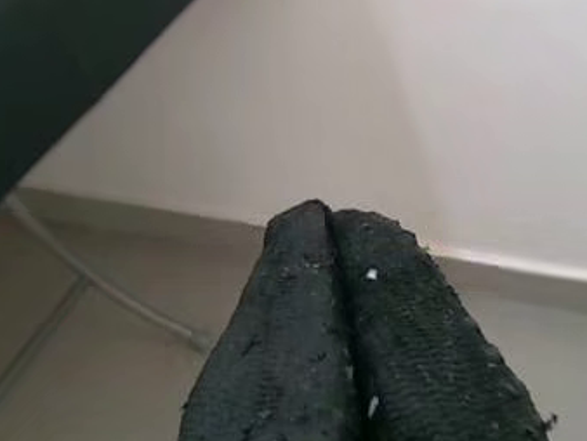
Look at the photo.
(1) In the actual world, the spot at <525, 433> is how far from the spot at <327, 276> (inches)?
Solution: 1 inch
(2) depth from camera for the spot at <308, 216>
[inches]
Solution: 4 inches
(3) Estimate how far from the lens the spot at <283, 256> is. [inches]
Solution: 3 inches
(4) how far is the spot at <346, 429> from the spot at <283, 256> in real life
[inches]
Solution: 1 inch
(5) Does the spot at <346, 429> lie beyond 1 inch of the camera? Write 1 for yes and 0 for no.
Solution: 1
